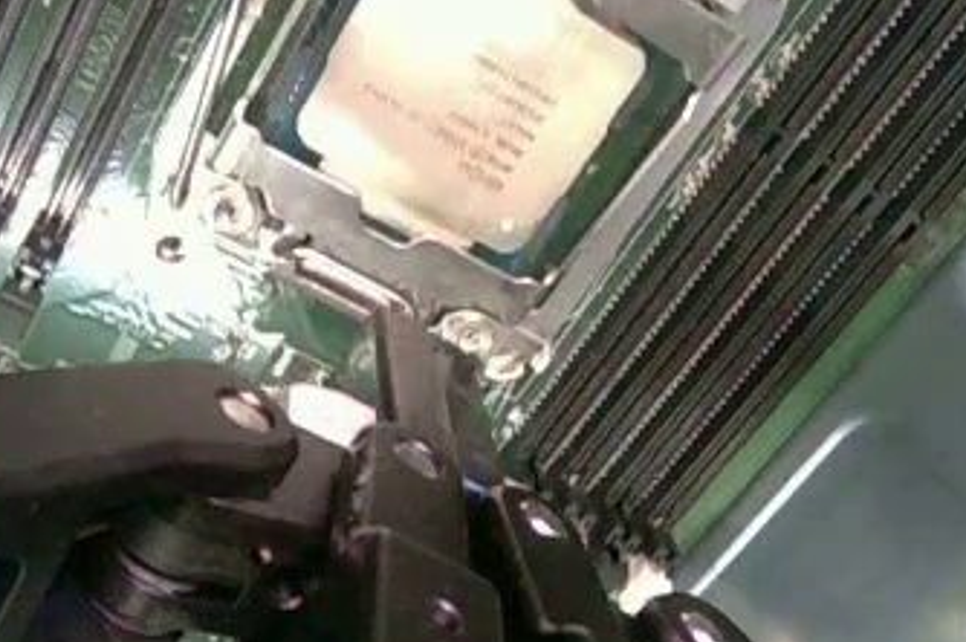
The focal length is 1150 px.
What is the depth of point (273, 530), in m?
0.114
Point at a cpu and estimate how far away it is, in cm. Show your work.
Position in the image: (467, 76)
Opposite edges: (348, 17), (586, 165)
Apparent size = √((586 - 348)² + (165 - 17)²) = 280 px
Real size ≈ 4.4 cm
Depth = focal length × real size / apparent size = 1150 × 4.4 / 280 = 18.1 cm
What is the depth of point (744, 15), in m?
0.177
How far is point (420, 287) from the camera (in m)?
0.195
